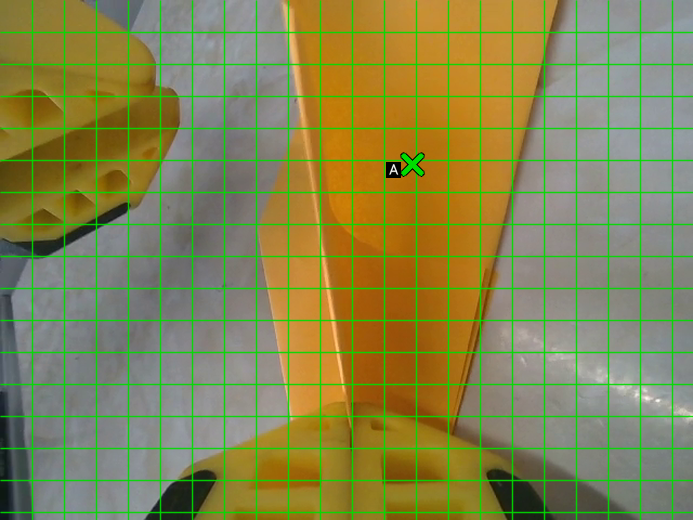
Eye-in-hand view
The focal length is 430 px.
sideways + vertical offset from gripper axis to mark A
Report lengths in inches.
Adjust 1 inch right and 2 inches up.
